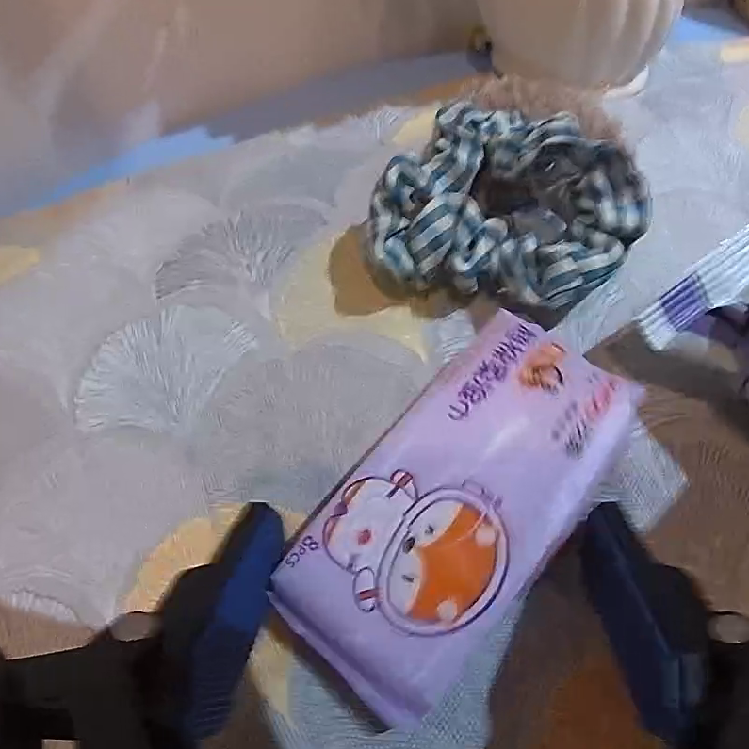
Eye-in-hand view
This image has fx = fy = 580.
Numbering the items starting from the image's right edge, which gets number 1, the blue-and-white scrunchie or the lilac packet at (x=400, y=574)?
the blue-and-white scrunchie

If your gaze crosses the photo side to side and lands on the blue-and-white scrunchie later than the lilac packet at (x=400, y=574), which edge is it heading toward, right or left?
right

